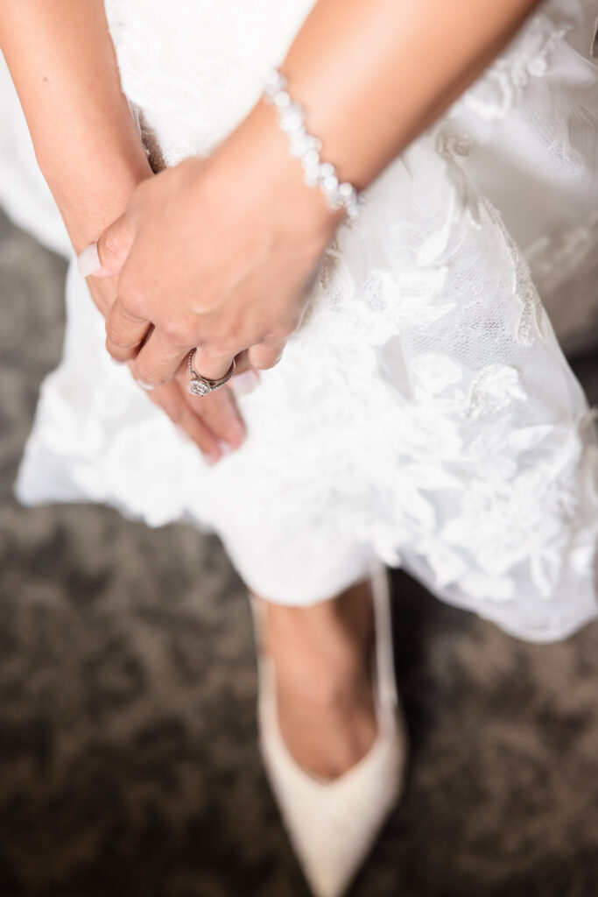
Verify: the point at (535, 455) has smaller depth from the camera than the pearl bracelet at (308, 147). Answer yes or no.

no

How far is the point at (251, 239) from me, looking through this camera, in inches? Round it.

19 in

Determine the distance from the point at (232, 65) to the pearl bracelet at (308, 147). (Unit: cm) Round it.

8 cm

